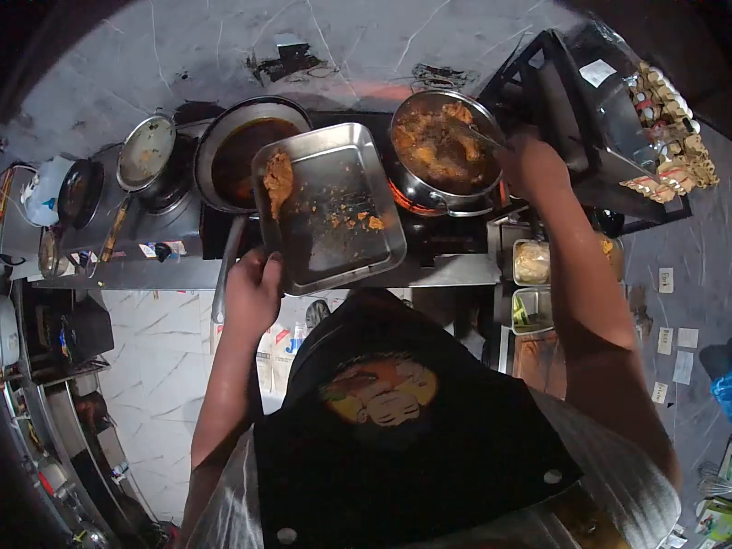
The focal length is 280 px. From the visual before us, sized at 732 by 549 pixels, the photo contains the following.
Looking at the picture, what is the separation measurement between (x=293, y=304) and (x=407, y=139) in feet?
3.49

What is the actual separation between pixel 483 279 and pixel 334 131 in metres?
0.56

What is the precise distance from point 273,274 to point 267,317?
0.195 feet

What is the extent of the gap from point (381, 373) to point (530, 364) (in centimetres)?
66.2

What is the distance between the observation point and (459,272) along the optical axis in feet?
2.44

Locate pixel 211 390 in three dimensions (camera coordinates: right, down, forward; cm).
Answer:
(-23.2, 16.7, 34.2)

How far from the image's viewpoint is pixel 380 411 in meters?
0.24

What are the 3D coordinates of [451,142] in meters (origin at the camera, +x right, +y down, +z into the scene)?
(0.189, -0.305, 0.573)

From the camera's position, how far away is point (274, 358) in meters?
1.40

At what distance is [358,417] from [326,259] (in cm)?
27.0

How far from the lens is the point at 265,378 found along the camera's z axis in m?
1.33

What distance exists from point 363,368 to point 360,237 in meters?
0.22

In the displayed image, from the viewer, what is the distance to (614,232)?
61.6cm

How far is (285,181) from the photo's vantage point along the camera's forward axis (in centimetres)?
41.8

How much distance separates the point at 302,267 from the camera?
0.45 metres

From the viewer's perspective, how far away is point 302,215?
0.45 metres

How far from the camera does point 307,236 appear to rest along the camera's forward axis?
45.1 centimetres

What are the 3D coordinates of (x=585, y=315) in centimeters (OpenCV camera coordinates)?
(28.6, 5.6, 28.3)
